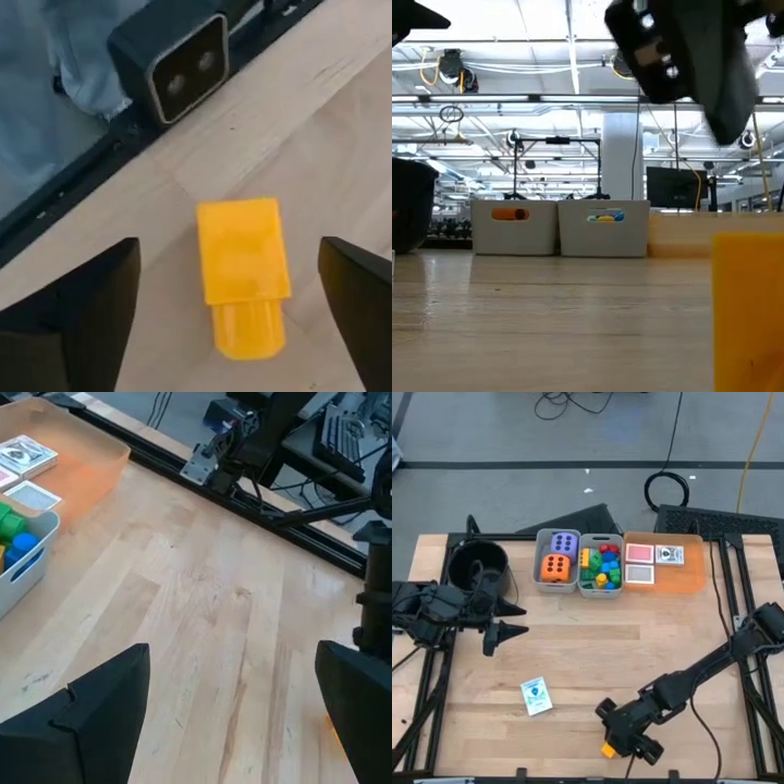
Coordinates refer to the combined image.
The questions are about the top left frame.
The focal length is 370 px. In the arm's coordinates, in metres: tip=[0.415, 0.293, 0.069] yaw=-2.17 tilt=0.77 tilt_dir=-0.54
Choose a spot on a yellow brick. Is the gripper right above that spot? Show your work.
Yellow brick: at (242, 271)
Where the gripper would land: (226, 269)
Gap right in the image ≈ 0.005 m
Gap up in the image ≈ 0.000 m
Image right, in the arm's axes = (cos(yaw), sin(yaw)) = (cos(-2.17), sin(-2.17)) = (-0.564, -0.826)
Image up, in the arm's axes = (-sin(yaw), cos(yaw)) = (0.826, -0.564)
Move = gap right × image right + gap up × image up = 0.005 × (-0.564, -0.826) + 0.000 × (0.826, -0.564) = (-0.003, -0.004) m
Target = tip + move = (0.415, 0.293) + (-0.003, -0.004) = (0.412, 0.289) m
Length of the move = √((-0.003)² + (-0.004)²) = 0.005 m
Lined up (within 0.02 m)? 0.005 < 0.02, so yes
